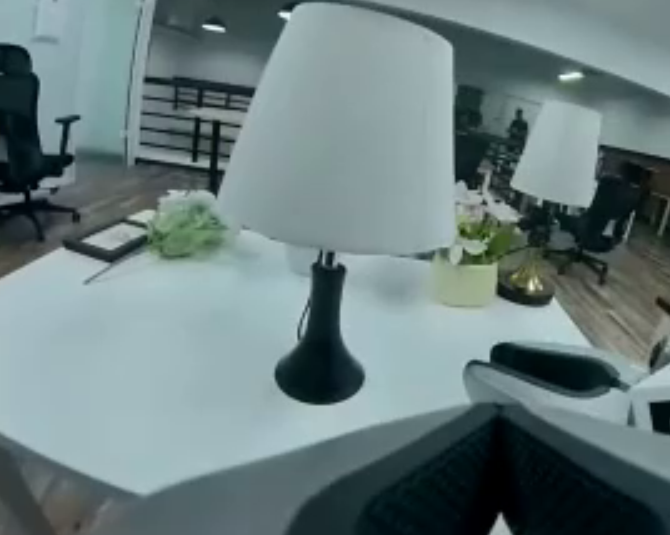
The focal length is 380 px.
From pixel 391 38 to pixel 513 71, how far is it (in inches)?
190.04

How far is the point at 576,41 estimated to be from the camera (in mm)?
2902

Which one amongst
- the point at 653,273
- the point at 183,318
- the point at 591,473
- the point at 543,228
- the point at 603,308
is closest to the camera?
the point at 591,473

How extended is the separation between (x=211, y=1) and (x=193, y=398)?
536.1 cm

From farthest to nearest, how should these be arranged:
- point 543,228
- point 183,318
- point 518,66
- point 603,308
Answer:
1. point 518,66
2. point 603,308
3. point 543,228
4. point 183,318

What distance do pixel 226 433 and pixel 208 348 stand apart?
129 millimetres

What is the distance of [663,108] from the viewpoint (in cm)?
366.1

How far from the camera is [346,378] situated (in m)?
0.412

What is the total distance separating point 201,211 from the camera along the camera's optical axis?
72.3 centimetres

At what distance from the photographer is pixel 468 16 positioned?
3.054 metres

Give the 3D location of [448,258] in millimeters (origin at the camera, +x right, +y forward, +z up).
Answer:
(177, 588, 12)

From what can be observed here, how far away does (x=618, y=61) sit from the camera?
2.879m

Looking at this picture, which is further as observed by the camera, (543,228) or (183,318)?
(543,228)

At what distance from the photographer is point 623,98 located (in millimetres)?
3753

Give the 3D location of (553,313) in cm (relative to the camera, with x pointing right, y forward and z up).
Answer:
(38.7, 60.9, -9.5)

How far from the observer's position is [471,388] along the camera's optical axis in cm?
22.4

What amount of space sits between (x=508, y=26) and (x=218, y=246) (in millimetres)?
3735

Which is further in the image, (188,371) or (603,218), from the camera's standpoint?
(603,218)

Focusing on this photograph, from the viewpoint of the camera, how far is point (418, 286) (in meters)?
0.670

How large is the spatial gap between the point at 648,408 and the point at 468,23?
3984 millimetres

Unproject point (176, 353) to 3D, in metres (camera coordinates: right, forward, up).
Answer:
(-0.179, 0.447, -0.095)

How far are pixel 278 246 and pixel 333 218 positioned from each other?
1.693ft

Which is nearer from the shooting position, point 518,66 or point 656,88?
point 656,88
